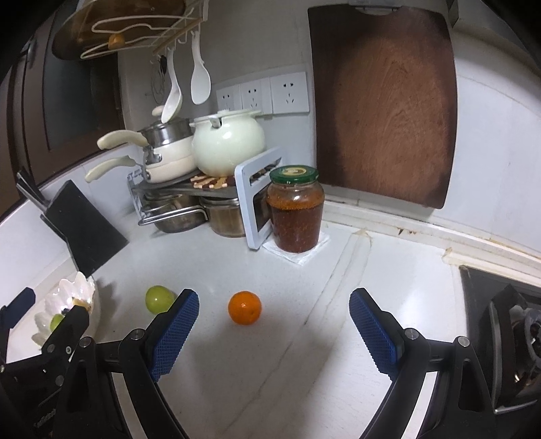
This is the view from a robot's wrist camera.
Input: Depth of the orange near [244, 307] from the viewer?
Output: 0.250 meters
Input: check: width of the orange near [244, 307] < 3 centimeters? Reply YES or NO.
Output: NO
